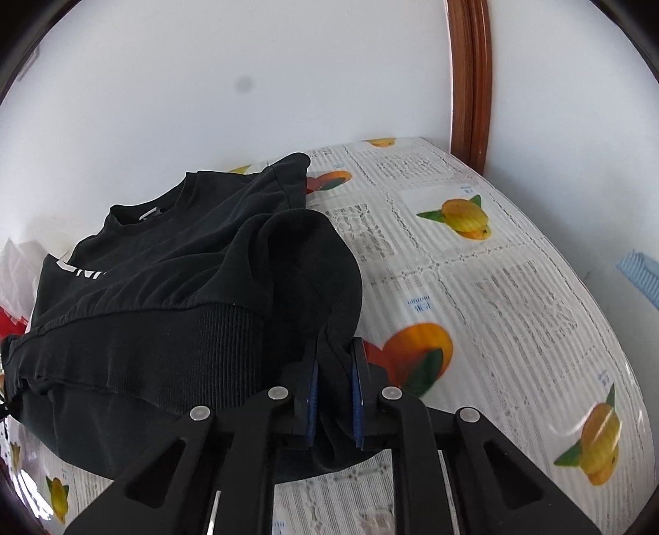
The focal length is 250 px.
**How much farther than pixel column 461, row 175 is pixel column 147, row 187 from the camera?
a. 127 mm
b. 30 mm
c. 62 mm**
c.

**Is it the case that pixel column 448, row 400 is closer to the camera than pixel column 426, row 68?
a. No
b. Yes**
b.

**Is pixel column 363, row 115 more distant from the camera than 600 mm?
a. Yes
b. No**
b.

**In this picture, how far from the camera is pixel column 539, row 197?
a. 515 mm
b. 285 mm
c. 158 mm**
b.

